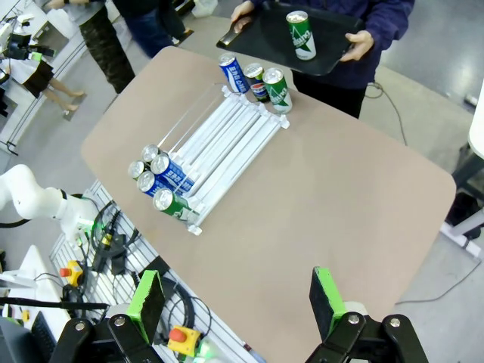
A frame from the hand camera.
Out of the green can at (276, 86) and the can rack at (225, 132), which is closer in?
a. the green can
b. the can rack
a.
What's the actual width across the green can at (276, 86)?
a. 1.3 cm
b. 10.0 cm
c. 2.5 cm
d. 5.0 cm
d.
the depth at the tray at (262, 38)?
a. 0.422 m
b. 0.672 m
b.
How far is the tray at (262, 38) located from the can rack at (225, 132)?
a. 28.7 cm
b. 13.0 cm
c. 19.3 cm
a.
